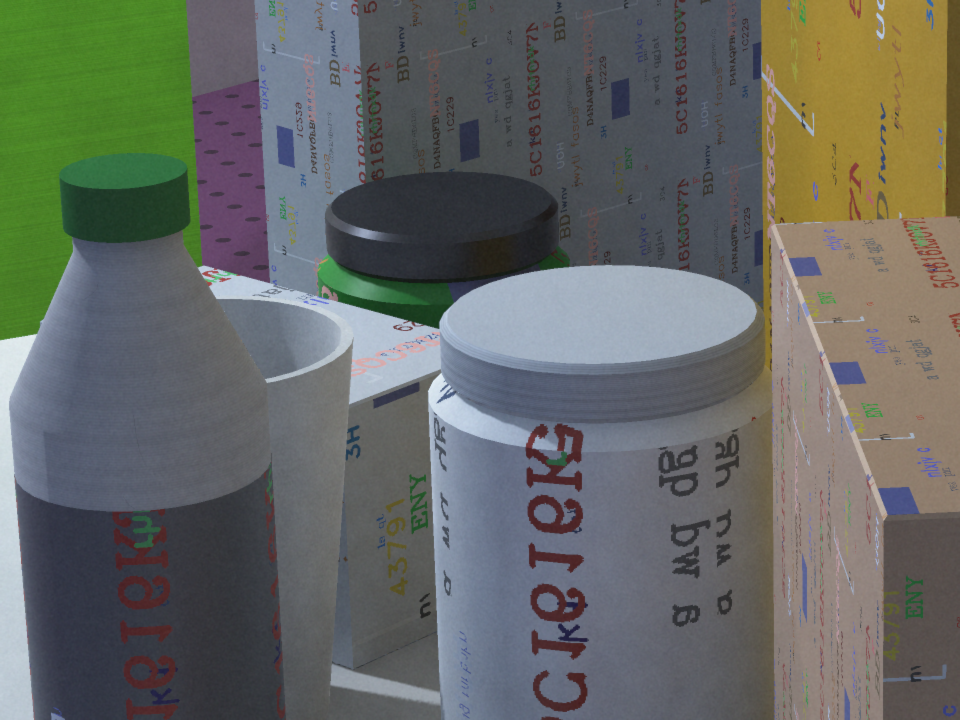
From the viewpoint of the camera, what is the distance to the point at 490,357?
859 mm

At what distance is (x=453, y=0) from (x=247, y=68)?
3290 millimetres

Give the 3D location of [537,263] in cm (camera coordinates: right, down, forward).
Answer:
(1.7, -2.9, 109.9)

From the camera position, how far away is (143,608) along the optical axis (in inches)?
33.60

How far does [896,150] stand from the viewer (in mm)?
877

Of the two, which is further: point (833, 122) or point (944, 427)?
point (833, 122)

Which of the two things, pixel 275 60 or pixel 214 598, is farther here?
pixel 275 60

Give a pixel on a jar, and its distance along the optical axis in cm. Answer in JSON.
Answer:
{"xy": [604, 499], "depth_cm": 85.4}

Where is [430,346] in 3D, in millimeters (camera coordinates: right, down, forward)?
(-14, -4, 1042)

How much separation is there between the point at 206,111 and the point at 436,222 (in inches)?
128.22

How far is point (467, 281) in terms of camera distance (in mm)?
1085

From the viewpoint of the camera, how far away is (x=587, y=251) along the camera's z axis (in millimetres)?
1240

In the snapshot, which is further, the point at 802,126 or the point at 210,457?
the point at 802,126

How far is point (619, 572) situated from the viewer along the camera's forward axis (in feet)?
2.823

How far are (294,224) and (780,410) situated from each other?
17.09 inches

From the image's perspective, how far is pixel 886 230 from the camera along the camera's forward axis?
782 millimetres

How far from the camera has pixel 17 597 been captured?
3.544 ft

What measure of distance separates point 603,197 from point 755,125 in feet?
0.248
